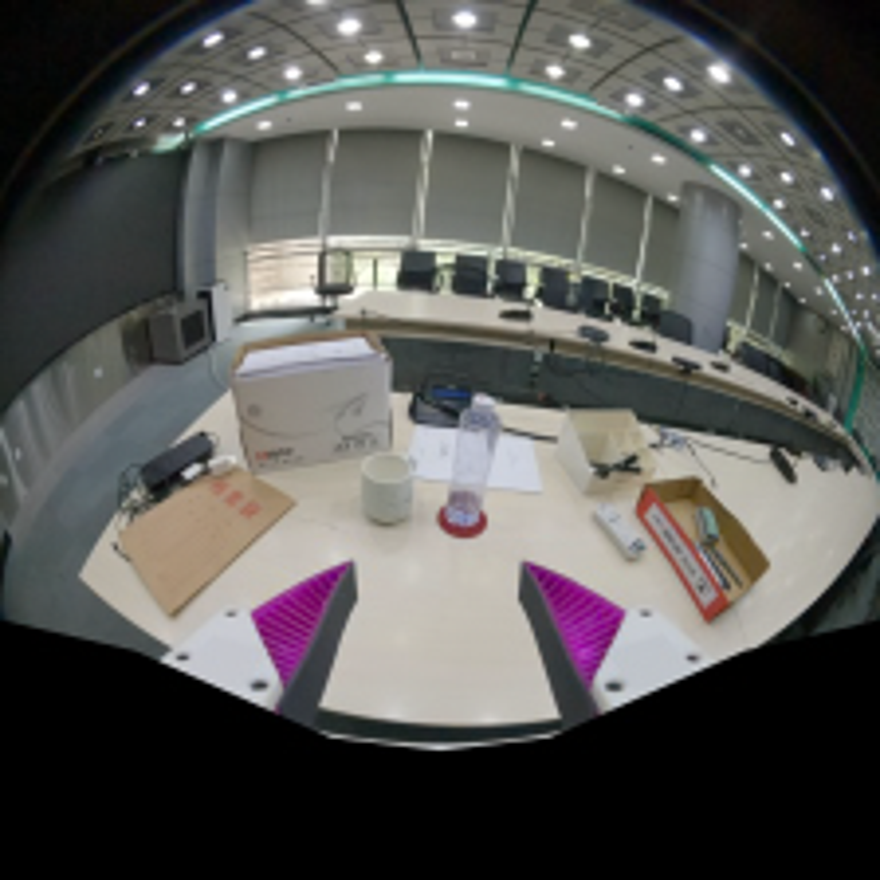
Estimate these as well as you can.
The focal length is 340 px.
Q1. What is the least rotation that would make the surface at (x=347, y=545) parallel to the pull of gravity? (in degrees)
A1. Roughly 90°.

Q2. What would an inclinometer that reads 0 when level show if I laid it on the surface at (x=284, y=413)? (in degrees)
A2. Roughly 88°.

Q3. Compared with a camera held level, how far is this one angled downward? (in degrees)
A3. Roughly 33°.

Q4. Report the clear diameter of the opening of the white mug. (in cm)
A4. Roughly 7.9 centimetres.

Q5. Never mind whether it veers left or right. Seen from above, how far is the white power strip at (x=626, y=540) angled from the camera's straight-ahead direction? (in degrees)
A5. Roughly 26°.

